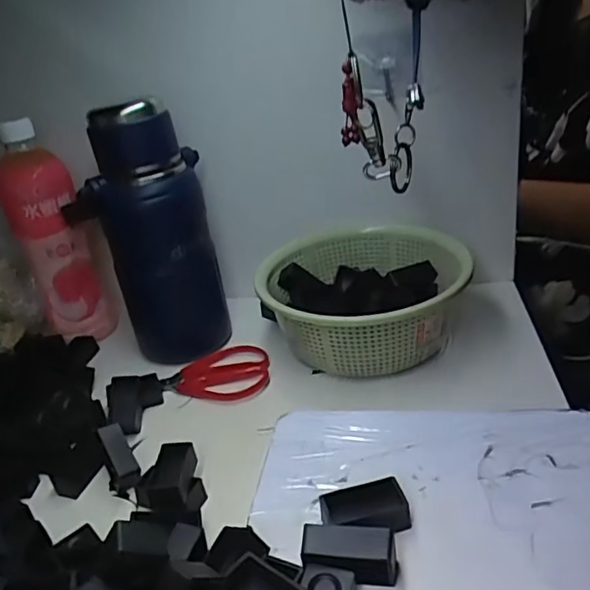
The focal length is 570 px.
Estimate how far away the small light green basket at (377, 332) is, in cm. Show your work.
Opposite edges: (255, 275), (472, 274)
Actual size ~ 18.9 cm
Size in pixels = sqrt((472 - 255)**2 + (275 - 274)**2) = 217 px
Distance from the camera = focal length * actual size / size in pixels = 570 * 18.9 / 217 = 49.6 cm
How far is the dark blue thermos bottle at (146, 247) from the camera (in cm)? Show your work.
Opposite edges: (114, 105), (164, 364)
Actual size ~ 22.4 cm
Size in pixels = sqrt((164 - 114)**2 + (364 - 105)**2) = 264 px
Distance from the camera = focal length * actual size / size in pixels = 570 * 22.4 / 264 = 48.4 cm
